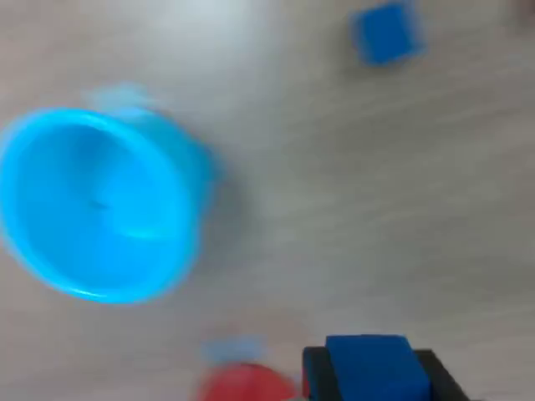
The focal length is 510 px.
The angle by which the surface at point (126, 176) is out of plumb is 88°.
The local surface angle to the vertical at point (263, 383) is 4°.
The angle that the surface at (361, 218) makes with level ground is 0°.
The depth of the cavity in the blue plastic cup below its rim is 7cm.
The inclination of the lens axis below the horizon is 69°.
